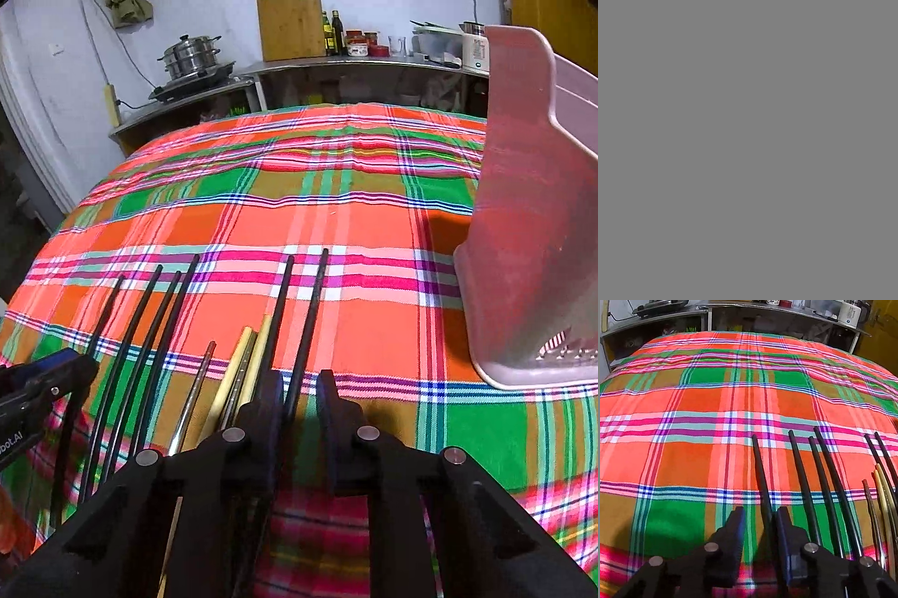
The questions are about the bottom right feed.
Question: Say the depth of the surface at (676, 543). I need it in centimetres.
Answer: 10.3

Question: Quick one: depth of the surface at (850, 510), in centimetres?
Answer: 12.6

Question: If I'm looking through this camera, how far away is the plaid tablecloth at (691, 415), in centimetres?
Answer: 17.5

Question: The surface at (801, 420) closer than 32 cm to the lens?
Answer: Yes

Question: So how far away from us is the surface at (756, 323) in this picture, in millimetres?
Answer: 1170

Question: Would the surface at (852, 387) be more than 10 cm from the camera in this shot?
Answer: Yes

